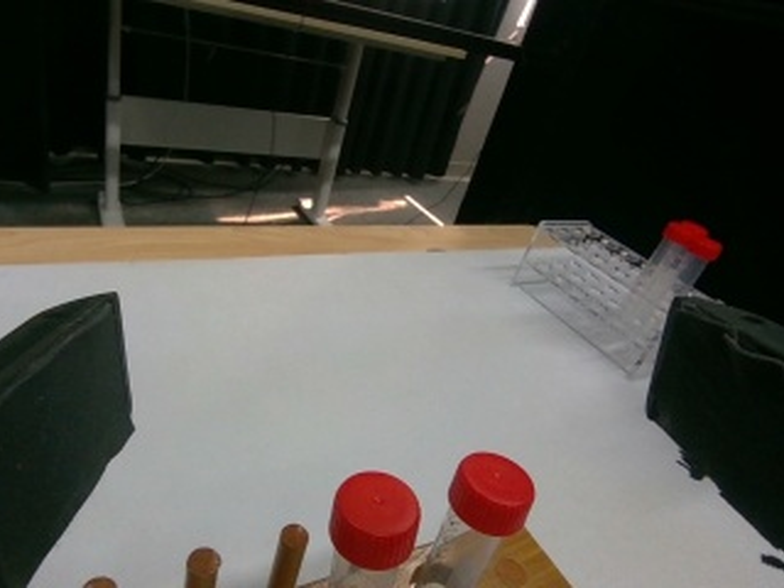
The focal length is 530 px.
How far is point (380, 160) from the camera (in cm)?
260.3
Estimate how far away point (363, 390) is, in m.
0.36
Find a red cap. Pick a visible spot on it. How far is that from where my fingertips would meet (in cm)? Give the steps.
Where the fingertips would meet: at (383, 330), depth ≈ 11.4 cm
Red cap: at (376, 513), depth ≈ 12.2 cm
Ahead = object depth − fingertip depth = 12.2 − 11.4 = 0.8 cm
Right of the fingertips ≈ -0.1 cm
Down from the fingertips ≈ 4.3 cm
Distance = √(ahead² + right² + down²) = √(0.8² + (-0.1)² + 4.3²) = 4.4 cm
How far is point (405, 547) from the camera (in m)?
0.12
